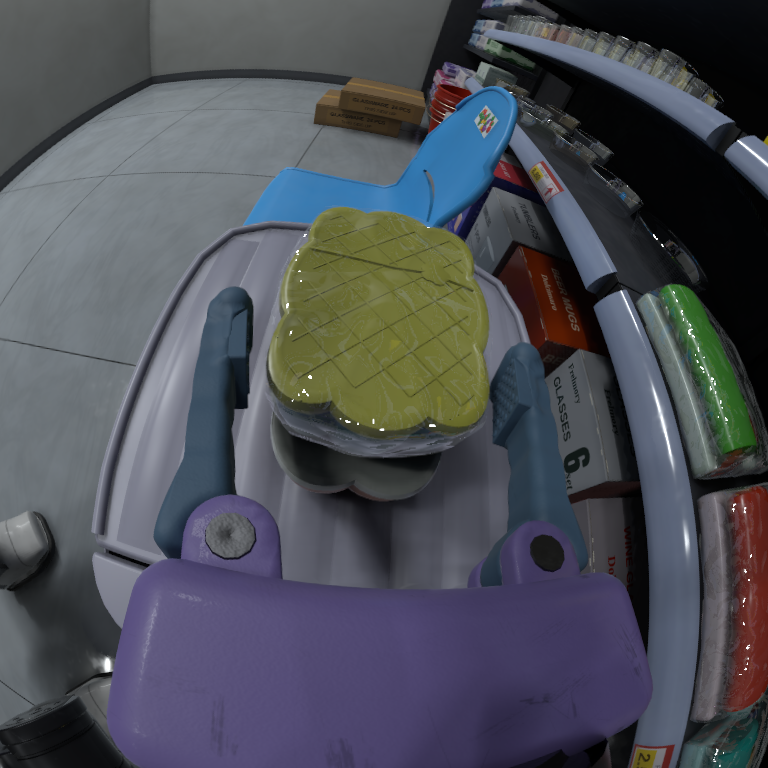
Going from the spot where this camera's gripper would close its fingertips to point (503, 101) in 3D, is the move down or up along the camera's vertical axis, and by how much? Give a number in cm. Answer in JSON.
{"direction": "up", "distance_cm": 34.4}

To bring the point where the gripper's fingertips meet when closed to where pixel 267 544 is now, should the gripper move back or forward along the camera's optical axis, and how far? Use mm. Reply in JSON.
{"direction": "back", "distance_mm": 82}

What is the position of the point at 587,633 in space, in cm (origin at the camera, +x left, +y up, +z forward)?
(-3.2, -4.0, 3.7)

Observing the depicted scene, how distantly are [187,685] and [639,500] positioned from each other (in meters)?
0.450

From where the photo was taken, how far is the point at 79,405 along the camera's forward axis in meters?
0.514

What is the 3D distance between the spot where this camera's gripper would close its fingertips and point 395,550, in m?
0.110

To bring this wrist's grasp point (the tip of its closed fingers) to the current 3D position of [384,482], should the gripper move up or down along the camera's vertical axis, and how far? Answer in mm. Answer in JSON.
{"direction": "down", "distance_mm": 58}

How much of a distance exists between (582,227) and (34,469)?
1022 mm

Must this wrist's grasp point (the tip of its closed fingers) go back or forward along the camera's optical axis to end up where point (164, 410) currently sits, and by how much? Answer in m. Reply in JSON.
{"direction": "forward", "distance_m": 0.034}

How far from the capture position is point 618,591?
0.144ft

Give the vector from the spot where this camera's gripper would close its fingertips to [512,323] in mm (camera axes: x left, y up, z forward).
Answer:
(-108, 34, 134)

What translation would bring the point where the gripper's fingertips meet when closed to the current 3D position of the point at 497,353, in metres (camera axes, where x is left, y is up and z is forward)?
(-0.085, 0.006, 0.110)

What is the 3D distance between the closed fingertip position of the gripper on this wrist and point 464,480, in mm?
104

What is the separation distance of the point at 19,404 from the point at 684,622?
1104mm

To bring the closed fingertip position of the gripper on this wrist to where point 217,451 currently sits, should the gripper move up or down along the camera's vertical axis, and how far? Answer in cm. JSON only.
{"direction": "down", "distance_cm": 3.2}

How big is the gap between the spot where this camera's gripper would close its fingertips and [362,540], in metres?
0.102

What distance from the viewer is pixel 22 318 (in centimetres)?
54.6

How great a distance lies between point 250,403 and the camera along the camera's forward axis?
18.7 centimetres

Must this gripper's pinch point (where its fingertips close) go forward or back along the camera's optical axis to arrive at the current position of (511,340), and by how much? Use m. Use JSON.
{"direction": "forward", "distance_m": 0.124}

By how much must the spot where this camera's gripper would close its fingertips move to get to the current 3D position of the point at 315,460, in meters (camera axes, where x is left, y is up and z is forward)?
(0.028, -0.049, 0.004)
